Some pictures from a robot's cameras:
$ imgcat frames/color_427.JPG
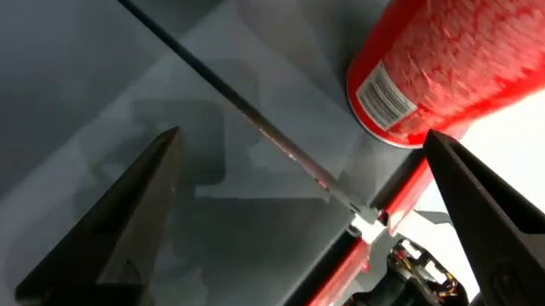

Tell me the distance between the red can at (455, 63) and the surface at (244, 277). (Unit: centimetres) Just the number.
12
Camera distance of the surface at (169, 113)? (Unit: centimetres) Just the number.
16
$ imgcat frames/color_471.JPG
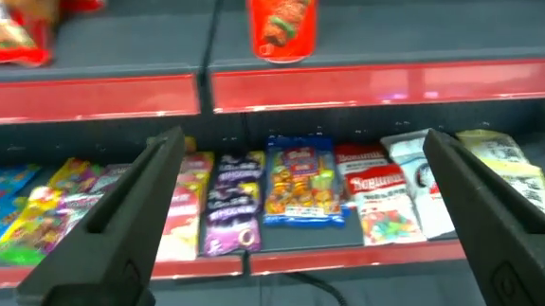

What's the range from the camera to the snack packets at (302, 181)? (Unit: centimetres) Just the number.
68
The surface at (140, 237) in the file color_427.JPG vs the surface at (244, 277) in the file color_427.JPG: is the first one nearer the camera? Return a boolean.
True
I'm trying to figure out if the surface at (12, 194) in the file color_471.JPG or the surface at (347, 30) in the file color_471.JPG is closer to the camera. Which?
surface at (347, 30) in the file color_471.JPG
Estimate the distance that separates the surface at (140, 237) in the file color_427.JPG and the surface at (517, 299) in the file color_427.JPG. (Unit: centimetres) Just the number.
10
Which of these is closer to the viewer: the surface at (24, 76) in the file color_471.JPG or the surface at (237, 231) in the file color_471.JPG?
surface at (24, 76) in the file color_471.JPG
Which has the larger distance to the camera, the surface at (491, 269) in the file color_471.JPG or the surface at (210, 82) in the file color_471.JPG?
surface at (210, 82) in the file color_471.JPG
